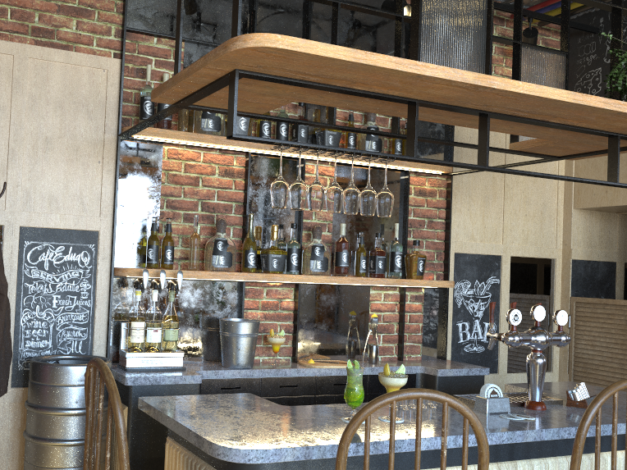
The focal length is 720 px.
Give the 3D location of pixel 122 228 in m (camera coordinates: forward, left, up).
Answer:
(3.59, 0.97, 0.03)

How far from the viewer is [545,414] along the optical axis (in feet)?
9.49

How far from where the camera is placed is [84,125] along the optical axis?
11.5 feet

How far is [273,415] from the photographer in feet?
8.35

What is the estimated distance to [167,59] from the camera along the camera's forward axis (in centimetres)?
374

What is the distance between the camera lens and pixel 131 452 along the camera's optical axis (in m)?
3.22

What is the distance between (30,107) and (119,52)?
541 mm

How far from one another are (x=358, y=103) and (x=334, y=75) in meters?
0.40

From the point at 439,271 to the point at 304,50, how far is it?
107 inches

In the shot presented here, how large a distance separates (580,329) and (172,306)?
2.85 m

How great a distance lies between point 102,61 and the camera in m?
3.55

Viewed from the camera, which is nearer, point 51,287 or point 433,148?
point 51,287

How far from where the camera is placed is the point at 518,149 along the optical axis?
146 inches

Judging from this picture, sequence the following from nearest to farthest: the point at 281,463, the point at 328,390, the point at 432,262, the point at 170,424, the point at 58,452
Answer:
1. the point at 281,463
2. the point at 170,424
3. the point at 58,452
4. the point at 328,390
5. the point at 432,262

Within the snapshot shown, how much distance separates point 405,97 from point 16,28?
1.94 metres

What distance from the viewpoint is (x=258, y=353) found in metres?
3.96

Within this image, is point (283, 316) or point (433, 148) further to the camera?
point (433, 148)

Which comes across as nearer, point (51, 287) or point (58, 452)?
point (58, 452)

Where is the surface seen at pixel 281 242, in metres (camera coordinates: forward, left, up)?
(4.05, 0.18, -0.04)

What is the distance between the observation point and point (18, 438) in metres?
3.30

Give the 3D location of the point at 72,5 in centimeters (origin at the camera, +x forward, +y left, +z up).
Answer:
(350, 120, 114)

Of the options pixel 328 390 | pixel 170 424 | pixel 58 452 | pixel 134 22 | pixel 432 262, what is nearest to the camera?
pixel 170 424

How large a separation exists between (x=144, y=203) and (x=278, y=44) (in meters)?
1.76
